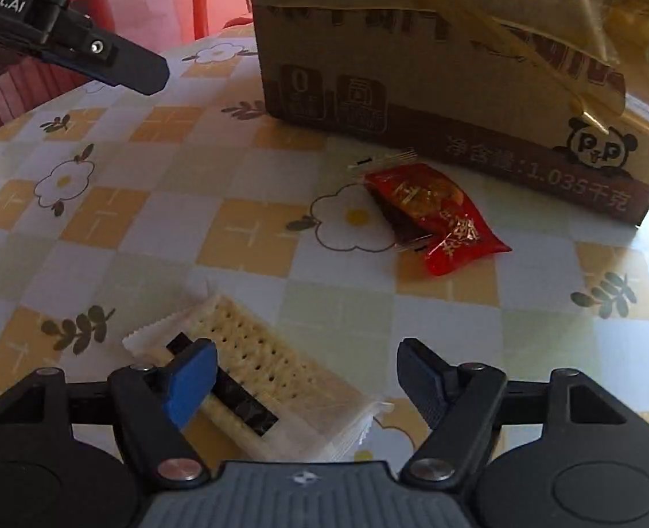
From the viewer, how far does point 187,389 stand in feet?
0.321

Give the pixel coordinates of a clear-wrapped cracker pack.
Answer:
[268,379]

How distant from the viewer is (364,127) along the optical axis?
0.282 meters

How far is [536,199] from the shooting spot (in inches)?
9.98

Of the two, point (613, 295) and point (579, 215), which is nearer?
point (613, 295)

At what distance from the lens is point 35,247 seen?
0.246m

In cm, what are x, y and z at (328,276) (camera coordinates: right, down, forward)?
(0.2, 0.7, 22.3)

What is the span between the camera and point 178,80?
383mm

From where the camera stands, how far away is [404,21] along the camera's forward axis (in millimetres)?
212

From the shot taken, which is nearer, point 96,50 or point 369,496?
point 369,496

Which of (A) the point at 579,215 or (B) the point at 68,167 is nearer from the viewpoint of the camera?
(A) the point at 579,215

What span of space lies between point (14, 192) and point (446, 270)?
338mm

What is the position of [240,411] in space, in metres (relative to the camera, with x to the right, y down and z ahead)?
(-0.028, 0.050, 0.137)

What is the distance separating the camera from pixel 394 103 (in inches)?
10.16

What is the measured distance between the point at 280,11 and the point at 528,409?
0.848ft

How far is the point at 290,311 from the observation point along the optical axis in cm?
21.1

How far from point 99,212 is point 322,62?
18.2 centimetres

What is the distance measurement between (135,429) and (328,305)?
151 millimetres
